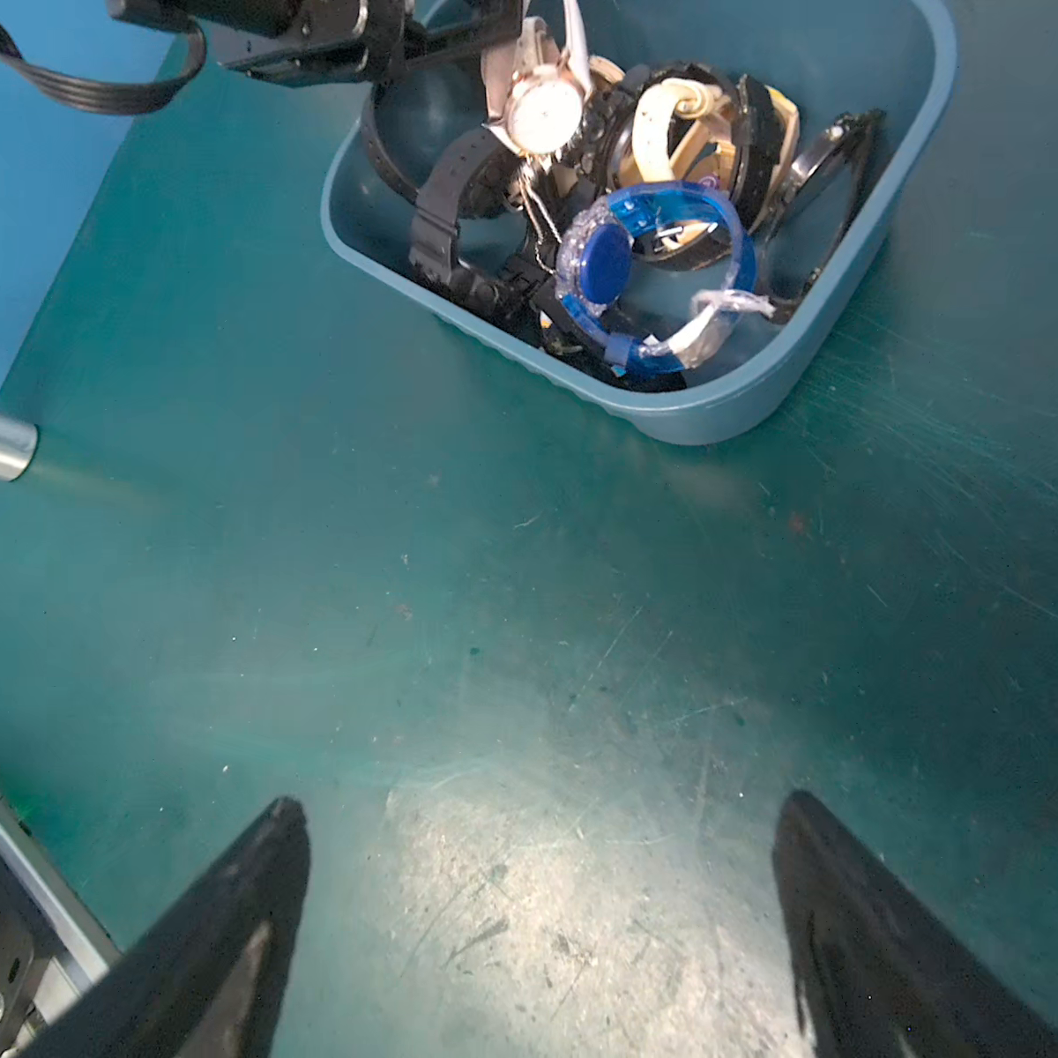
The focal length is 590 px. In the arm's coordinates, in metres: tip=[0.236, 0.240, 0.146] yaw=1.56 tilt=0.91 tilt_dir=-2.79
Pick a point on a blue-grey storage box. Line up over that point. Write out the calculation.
Blue-grey storage box: pixel (840, 53)
Where the gripper would land: (698, 800)
Offset right in the image ≈ 0.084 m
Offset up in the image ≈ 0.244 m
Image right, in the arm's axes = (cos(yaw), sin(yaw)) = (cos(1.56), sin(1.56)) = (0.011, 1.000)
Image up, in the arm's axes = (-sin(yaw), cos(yaw)) = (-1.000, 0.011)
Move = offset right * image right + offset up * image up = 0.084 * (0.011, 1.000) + 0.244 * (-1.000, 0.011) = (-0.243, 0.087) m
New position = tip + move = (0.236, 0.240) + (-0.243, 0.087) = (-0.007, 0.327) m
Distance to move = sqrt((-0.243)^2 + 0.087^2) = 0.258 m
Lined up before the move (within 0.02 m)? 0.258 >= 0.02, so no
